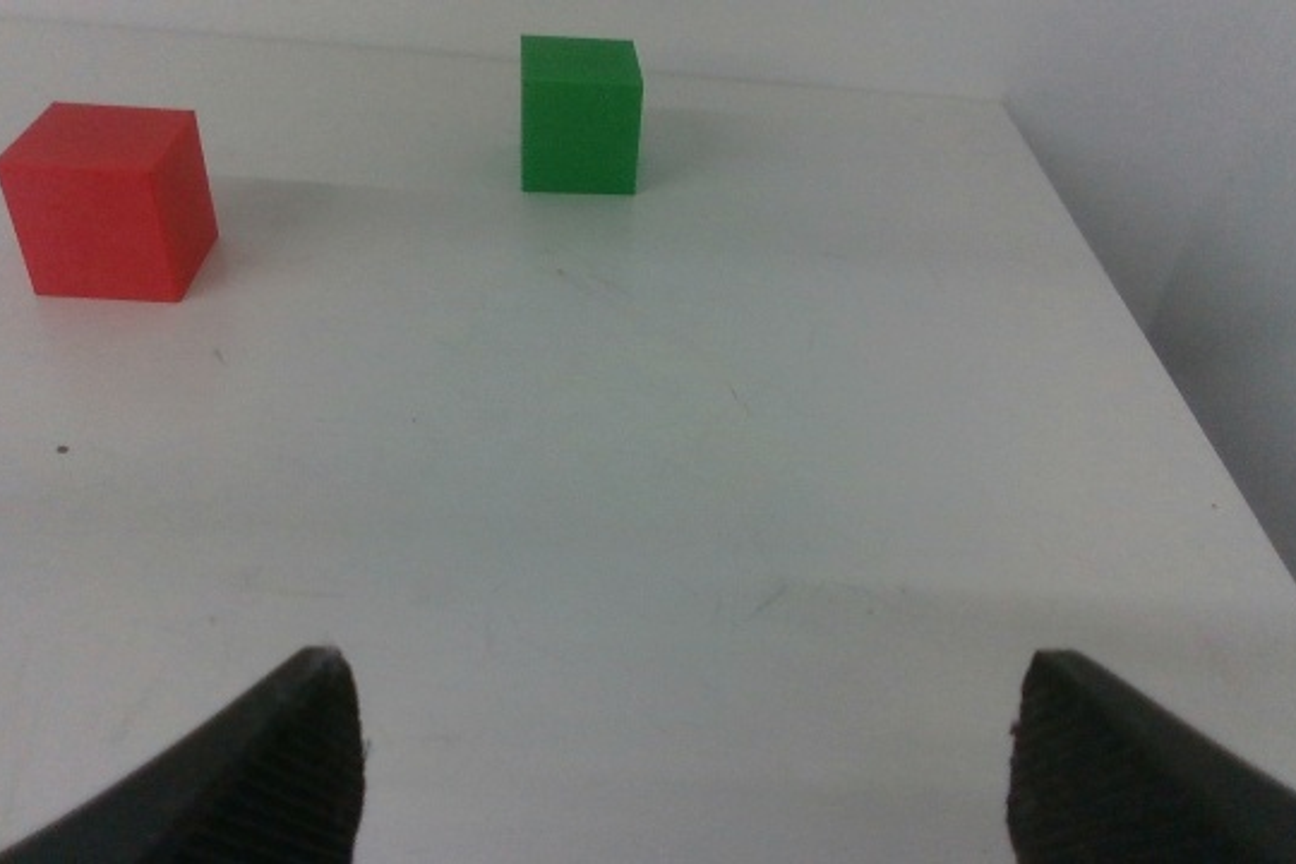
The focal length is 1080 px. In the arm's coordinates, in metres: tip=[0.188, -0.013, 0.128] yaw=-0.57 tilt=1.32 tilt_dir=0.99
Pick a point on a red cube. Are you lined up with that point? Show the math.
Red cube: at (99, 171)
Spot straight below the gripper: below the picture
Offset right in the picture ≈ -0.182 m
Offset up in the picture ≈ 0.263 m
Picture right, in the arm's axes = (cos(yaw), sin(yaw)) = (cos(-0.57), sin(-0.57)) = (0.842, -0.540)
Picture up, in the arm's axes = (-sin(yaw), cos(yaw)) = (0.540, 0.842)
Move = offset right × picture right + offset up × picture up = -0.182 × (0.842, -0.540) + 0.263 × (0.540, 0.842) = (-0.011, 0.320) m
New position = tip + move = (0.188, -0.013) + (-0.011, 0.320) = (0.177, 0.307) m
Distance to move = √((-0.011)² + 0.320²) = 0.320 m
Lined up (within 0.02 m)? 0.320 ≥ 0.02, so no
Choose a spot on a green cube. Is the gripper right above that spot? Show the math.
Green cube: at (579, 73)
Spot straight below the gripper: below the picture
Offset right in the picture ≈ -0.029 m
Offset up in the picture ≈ 0.375 m
Picture right, in the arm's axes = (cos(yaw), sin(yaw)) = (cos(-0.57), sin(-0.57)) = (0.842, -0.540)
Picture up, in the arm's axes = (-sin(yaw), cos(yaw)) = (0.540, 0.842)
Move = offset right × picture right + offset up × picture up = -0.029 × (0.842, -0.540) + 0.375 × (0.540, 0.842) = (0.178, 0.331) m
New position = tip + move = (0.188, -0.013) + (0.178, 0.331) = (0.366, 0.318) m
Distance to move = √(0.178² + 0.331²) = 0.376 m
Lined up (within 0.02 m)? 0.376 ≥ 0.02, so no
